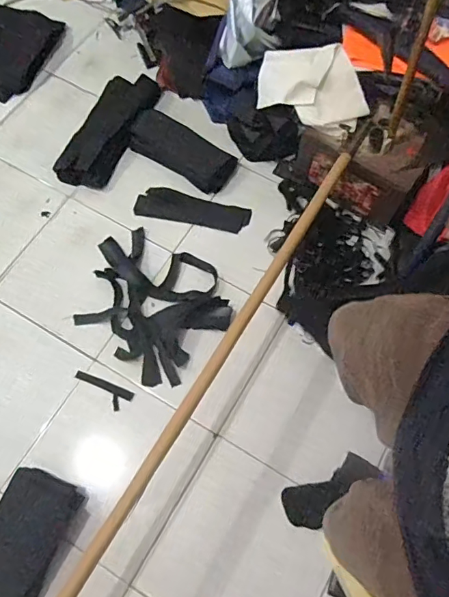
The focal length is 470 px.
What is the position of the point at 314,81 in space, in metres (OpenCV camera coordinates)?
(0.256, -0.622, 1.338)

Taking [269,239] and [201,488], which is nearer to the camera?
[201,488]

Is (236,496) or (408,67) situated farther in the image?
(408,67)

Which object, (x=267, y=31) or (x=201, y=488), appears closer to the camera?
(x=201, y=488)

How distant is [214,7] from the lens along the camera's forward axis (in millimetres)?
1406

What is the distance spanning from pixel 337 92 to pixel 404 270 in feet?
1.820

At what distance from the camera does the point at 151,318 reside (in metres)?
1.347

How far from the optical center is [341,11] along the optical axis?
1.405 metres

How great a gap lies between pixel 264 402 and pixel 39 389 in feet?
2.004

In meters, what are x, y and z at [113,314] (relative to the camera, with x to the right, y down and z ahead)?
(-0.317, 0.047, 1.340)

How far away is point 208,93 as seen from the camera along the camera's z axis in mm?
1599

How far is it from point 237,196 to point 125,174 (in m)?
0.370

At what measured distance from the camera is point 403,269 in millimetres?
1410

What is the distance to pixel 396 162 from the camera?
132.5cm

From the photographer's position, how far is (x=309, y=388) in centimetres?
128.7

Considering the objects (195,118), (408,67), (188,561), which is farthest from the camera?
(195,118)

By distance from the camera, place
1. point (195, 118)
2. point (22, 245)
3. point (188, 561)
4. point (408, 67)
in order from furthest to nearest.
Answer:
point (195, 118), point (22, 245), point (408, 67), point (188, 561)

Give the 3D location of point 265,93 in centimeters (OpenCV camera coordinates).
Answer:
(11.9, -59.6, 136.1)

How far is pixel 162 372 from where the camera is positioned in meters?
1.300

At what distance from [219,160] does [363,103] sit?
0.485 meters

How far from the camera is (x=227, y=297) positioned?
4.529 ft

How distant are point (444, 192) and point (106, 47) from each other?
131.2 centimetres

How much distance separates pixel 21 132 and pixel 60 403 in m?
0.936
